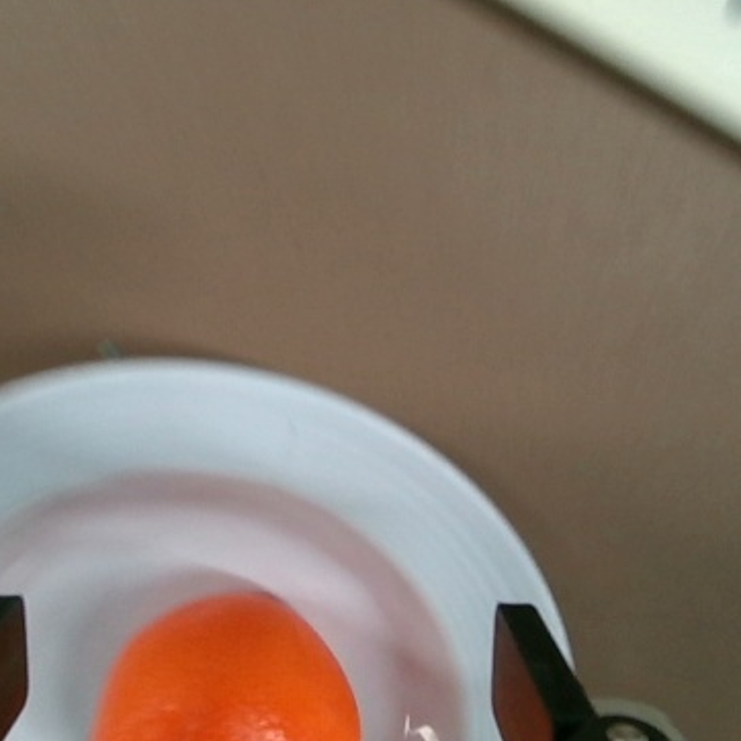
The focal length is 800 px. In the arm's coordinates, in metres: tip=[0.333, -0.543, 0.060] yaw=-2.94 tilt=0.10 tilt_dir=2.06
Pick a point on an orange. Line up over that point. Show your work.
Orange: at (230, 715)
Going straight down, the gripper lands at: (268, 535)
Error right in the image ≈ -0.008 m
Error up in the image ≈ -0.026 m
Image right, in the arm's axes = (cos(yaw), sin(yaw)) = (cos(-2.94), sin(-2.94)) = (-0.980, -0.200)
Image up, in the arm's axes = (-sin(yaw), cos(yaw)) = (0.200, -0.980)
Move = error right × image right + error up × image up = -0.008 × (-0.980, -0.200) + (-0.026) × (0.200, -0.980) = (0.003, 0.027) m
Goal = tip + move = (0.333, -0.543) + (0.003, 0.027) = (0.336, -0.516) m
Distance to move = √(0.003² + 0.027²) = 0.027 m
Already lined up (within 0.02 m)? 0.027 ≥ 0.02, so no
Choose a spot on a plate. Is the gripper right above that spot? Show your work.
Plate: at (111, 492)
Going straight down, the gripper lands at: (268, 535)
Error right in the image ≈ -0.043 m
Error up in the image ≈ 0.012 m
Image right, in the arm's axes = (cos(yaw), sin(yaw)) = (cos(-2.94), sin(-2.94)) = (-0.980, -0.200)
Image up, in the arm's axes = (-sin(yaw), cos(yaw)) = (0.200, -0.980)
Move = error right × image right + error up × image up = -0.043 × (-0.980, -0.200) + 0.012 × (0.200, -0.980) = (0.045, -0.003) m
Goal = tip + move = (0.333, -0.543) + (0.045, -0.003) = (0.378, -0.546) m
Distance to move = √(0.045² + (-0.003)²) = 0.045 m
Lined up (within 0.02 m)? 0.045 ≥ 0.02, so no
